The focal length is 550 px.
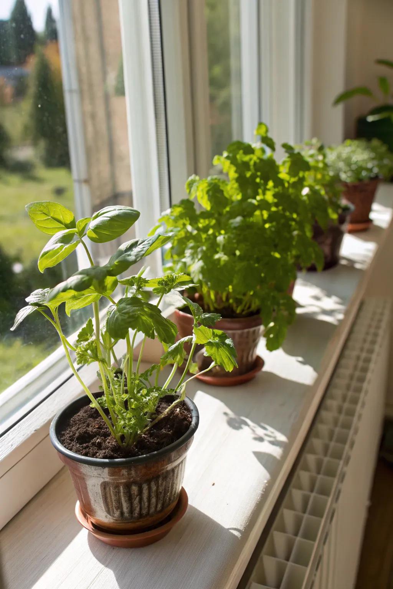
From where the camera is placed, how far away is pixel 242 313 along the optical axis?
1021 millimetres

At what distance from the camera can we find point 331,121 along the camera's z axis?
238 centimetres

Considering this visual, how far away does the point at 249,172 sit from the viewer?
1.00 m

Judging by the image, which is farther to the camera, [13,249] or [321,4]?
[321,4]

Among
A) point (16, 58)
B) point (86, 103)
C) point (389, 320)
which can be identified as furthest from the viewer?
point (389, 320)

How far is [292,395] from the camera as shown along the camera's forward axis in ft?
3.29

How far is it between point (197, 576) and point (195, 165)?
89 centimetres

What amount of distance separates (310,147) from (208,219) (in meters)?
1.24

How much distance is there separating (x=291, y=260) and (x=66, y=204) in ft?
1.44

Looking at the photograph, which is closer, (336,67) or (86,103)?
(86,103)

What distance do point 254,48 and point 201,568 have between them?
5.39 ft

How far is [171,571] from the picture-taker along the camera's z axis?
634 millimetres

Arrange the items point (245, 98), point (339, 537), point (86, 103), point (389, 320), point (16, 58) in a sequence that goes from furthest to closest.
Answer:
point (389, 320) > point (245, 98) > point (339, 537) > point (86, 103) > point (16, 58)

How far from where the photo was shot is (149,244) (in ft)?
1.79

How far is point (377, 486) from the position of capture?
8.03 feet

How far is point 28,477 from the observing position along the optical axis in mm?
763

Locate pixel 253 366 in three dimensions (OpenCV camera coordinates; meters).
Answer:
(0.11, 0.14, 1.06)

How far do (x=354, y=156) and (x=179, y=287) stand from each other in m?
1.38

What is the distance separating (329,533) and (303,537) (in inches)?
4.4

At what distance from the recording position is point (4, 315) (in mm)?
798

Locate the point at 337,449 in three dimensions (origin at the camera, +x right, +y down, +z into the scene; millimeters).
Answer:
(299, 330, 1171)

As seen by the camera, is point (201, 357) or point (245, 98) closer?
point (201, 357)

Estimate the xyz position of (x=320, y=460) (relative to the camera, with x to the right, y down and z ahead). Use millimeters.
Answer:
(255, 341, 1132)
